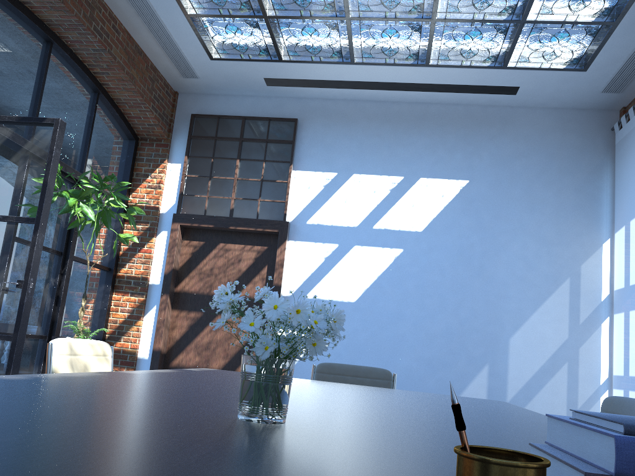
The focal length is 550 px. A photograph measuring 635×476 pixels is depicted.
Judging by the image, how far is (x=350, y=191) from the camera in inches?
251

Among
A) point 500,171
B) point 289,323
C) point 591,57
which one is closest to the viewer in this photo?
point 289,323

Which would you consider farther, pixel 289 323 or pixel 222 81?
pixel 222 81

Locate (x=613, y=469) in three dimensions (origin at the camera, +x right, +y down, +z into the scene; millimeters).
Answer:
(329, 233, 610)

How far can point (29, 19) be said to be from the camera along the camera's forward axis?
4.68 meters

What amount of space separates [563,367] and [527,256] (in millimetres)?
1231

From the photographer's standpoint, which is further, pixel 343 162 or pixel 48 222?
pixel 343 162

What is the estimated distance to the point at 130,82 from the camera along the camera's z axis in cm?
575

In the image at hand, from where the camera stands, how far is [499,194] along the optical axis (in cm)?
617

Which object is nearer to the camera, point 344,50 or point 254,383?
point 254,383

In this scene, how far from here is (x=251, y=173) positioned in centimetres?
653

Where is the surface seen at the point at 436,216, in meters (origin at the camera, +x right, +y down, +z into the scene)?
(1.34, -0.49, 6.21)

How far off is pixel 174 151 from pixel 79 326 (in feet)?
9.04

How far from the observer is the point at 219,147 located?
6639 mm

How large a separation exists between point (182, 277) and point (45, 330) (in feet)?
5.33

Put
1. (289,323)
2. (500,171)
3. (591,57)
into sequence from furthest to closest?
(500,171) → (591,57) → (289,323)

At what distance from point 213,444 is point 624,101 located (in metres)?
6.50

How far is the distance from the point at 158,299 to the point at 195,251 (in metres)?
0.70

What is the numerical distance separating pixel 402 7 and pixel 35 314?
14.4 feet

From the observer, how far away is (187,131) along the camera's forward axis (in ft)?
22.2

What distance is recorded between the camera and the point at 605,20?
469 centimetres

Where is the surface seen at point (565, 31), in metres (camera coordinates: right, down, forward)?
(2.21, -2.04, 4.89)

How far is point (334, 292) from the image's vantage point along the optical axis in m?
6.19
